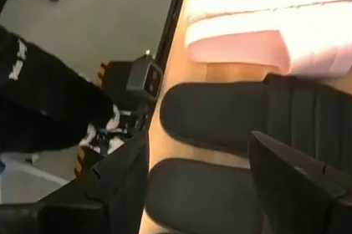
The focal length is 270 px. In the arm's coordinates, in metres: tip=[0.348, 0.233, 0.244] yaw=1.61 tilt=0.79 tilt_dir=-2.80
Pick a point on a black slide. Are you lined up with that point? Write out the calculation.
Black slide: pixel (197, 202)
Spot straight below the gripper: (246, 185)
Offset right in the picture ~ -0.055 m
Offset up in the picture ~ -0.018 m
Picture right, in the arm's axes = (cos(yaw), sin(yaw)) = (cos(1.61), sin(1.61)) = (-0.039, 0.999)
Picture up, in the arm's axes = (-sin(yaw), cos(yaw)) = (-0.999, -0.039)
Move = offset right * picture right + offset up * picture up = -0.055 * (-0.039, 0.999) + (-0.018) * (-0.999, -0.039) = (0.020, -0.054) m
New position = tip + move = (0.348, 0.233) + (0.020, -0.054) = (0.368, 0.179) m
Length of the move = sqrt(0.020**2 + (-0.054)**2) = 0.058 m
Lined up (within 0.02 m)? 0.058 >= 0.02, so no
